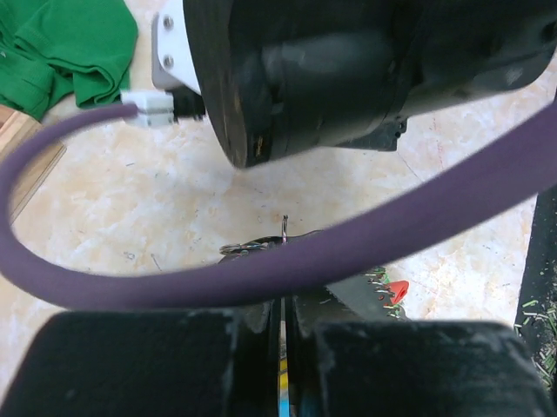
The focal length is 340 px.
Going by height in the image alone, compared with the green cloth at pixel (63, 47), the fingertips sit lower.
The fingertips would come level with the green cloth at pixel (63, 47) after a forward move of 27.5 cm.
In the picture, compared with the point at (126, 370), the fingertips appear higher.
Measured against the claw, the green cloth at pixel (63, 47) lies left.
